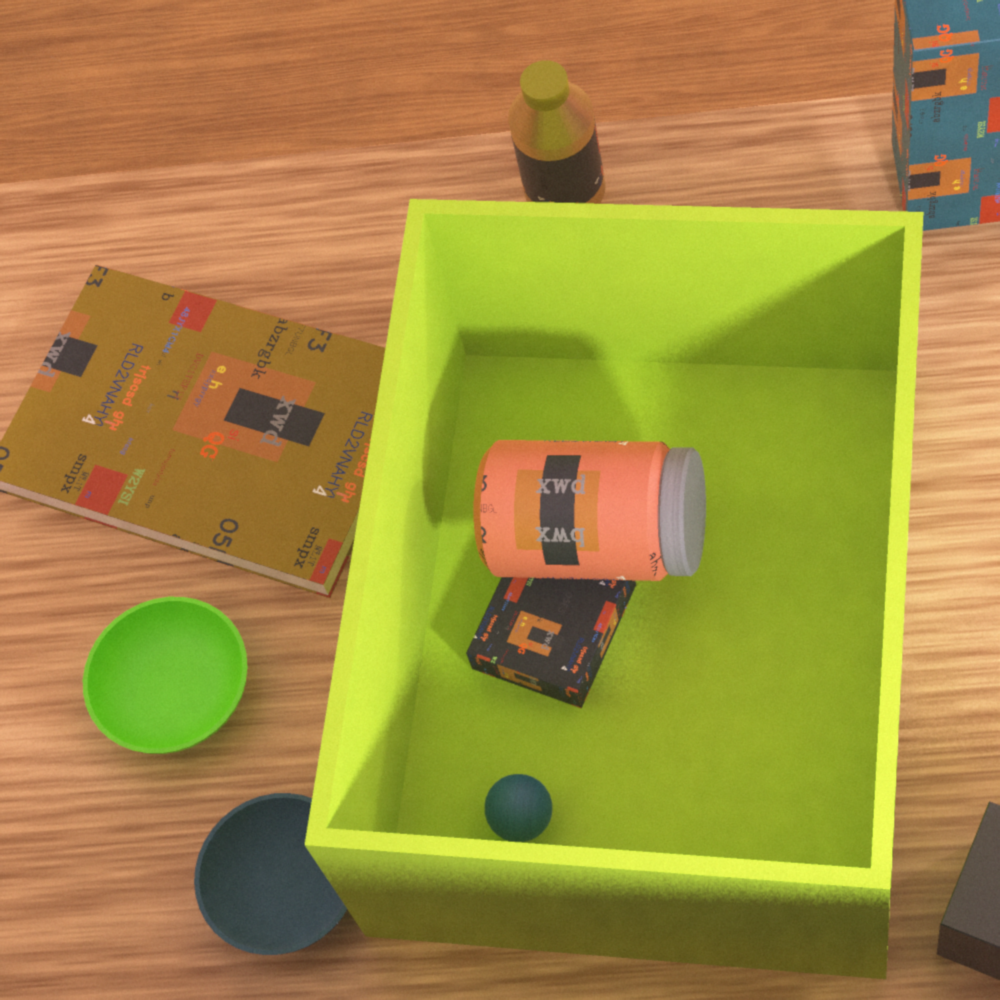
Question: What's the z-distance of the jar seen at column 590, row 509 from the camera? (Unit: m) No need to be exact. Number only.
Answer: 1.3

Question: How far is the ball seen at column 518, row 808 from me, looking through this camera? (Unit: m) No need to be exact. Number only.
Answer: 1.3

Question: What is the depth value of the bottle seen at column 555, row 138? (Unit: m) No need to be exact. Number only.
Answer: 1.5

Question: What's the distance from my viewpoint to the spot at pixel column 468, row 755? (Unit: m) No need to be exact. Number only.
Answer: 1.4

